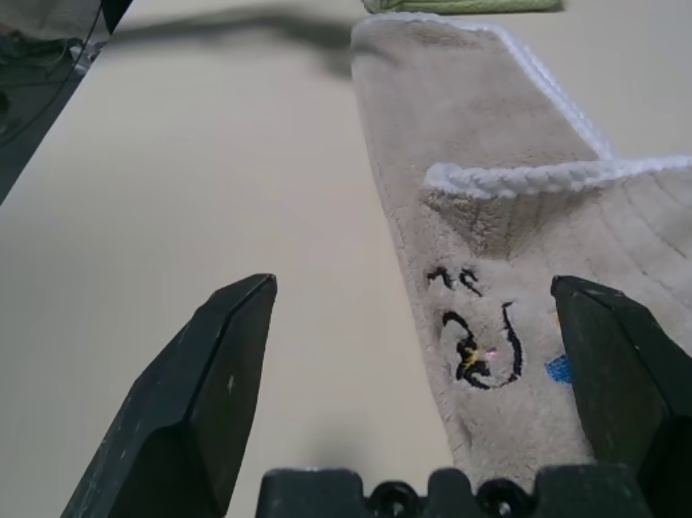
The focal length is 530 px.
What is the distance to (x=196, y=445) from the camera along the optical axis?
0.08m

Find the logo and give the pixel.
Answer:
(475, 345)

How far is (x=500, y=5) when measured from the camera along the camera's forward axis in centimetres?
43.5

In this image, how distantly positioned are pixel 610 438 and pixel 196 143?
0.811 feet

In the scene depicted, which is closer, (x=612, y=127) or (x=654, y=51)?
(x=612, y=127)

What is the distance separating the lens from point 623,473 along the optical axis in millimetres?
63

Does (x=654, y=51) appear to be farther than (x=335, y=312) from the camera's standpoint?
Yes

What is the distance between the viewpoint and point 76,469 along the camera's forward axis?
0.490ft

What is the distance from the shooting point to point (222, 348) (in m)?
0.09

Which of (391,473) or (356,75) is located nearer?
(391,473)

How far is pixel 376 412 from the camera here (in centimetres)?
16.1

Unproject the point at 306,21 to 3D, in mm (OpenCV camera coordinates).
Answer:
(-32, -193, 420)

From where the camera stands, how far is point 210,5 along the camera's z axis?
0.45m

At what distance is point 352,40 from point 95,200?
0.706 feet

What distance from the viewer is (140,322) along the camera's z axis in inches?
7.45

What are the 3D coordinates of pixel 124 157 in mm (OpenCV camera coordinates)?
(-115, -53, 272)

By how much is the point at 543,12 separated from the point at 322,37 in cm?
19.6

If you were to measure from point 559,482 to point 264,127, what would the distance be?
0.26m
